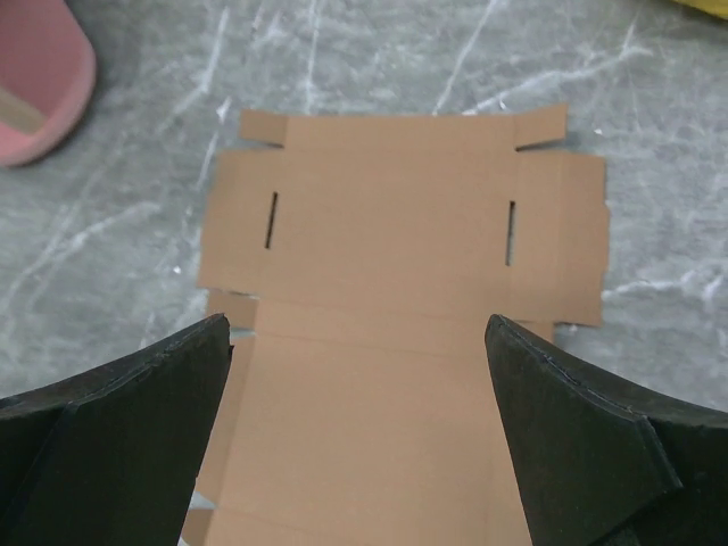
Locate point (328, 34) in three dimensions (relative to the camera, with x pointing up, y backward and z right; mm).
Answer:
(226, -426, -43)

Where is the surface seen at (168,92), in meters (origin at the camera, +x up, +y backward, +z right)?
(0.182, -0.455, -0.209)

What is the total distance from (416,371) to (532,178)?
0.172 m

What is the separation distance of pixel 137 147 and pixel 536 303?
0.404m

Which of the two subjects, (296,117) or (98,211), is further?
(98,211)

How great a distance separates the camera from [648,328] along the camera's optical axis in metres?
0.300

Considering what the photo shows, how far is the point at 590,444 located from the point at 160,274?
1.302 ft

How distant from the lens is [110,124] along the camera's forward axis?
463 millimetres

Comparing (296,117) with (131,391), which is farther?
(296,117)

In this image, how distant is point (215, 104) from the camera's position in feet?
1.433

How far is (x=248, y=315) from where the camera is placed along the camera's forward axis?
371 millimetres

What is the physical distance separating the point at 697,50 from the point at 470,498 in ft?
1.225

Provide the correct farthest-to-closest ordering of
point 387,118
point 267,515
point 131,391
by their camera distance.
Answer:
point 387,118, point 267,515, point 131,391

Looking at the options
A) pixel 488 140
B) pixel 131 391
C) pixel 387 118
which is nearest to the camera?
pixel 131 391

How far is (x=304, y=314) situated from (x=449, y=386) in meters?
0.126

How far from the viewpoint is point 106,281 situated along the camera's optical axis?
1.357 feet

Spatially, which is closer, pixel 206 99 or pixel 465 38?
pixel 465 38

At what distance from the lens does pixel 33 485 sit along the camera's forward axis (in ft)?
0.212

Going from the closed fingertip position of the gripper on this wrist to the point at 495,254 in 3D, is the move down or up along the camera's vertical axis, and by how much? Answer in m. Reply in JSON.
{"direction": "up", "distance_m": 0.031}

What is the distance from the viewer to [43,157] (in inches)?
18.62

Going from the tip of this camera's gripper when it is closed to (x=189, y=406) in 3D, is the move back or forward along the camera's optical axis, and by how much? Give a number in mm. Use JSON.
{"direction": "back", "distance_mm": 32}

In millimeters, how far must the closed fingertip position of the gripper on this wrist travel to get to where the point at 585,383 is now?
77

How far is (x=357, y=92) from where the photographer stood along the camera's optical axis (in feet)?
1.318

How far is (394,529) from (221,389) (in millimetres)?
223

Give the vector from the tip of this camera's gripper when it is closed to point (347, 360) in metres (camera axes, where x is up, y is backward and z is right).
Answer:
(-0.050, -0.193, -0.014)

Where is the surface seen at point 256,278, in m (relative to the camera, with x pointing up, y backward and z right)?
(-0.007, -0.378, -0.098)

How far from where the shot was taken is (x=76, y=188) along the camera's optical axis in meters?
0.451
